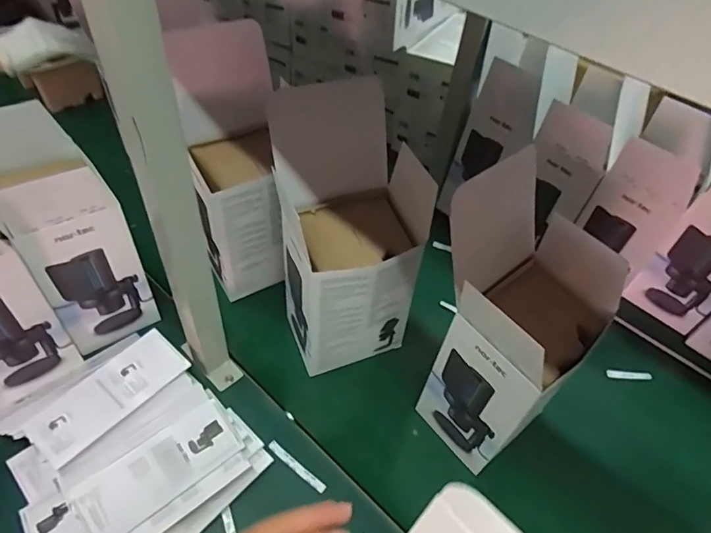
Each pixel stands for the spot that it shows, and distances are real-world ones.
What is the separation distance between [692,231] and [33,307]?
2.874 feet

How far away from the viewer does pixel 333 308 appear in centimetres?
58.4

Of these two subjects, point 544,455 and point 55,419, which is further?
point 544,455

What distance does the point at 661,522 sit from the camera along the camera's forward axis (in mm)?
977

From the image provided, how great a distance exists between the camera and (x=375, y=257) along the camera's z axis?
57.4 centimetres

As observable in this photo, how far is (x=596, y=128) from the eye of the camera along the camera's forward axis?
2.159 feet

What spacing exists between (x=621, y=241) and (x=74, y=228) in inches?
28.77

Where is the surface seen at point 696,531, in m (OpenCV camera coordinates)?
(0.664, 0.515, 0.940)

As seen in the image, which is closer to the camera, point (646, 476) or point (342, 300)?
point (342, 300)

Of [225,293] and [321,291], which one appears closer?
[321,291]

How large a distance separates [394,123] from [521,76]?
0.36 m

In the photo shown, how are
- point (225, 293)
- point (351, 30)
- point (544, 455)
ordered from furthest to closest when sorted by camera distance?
point (544, 455), point (351, 30), point (225, 293)

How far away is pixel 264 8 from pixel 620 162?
30.62 inches

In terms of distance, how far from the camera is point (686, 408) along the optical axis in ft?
3.05

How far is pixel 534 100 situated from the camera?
701 mm

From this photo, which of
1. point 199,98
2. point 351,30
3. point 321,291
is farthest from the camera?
point 351,30

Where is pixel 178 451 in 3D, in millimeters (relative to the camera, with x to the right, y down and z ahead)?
(-214, 223, 582)

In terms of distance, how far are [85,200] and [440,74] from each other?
0.64 metres

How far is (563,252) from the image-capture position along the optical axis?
1.791 feet

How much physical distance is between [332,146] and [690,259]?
55.5 cm

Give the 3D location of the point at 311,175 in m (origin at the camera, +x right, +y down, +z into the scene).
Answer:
(-0.062, -0.130, 0.688)

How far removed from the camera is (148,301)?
2.294ft

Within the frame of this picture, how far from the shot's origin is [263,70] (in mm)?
691
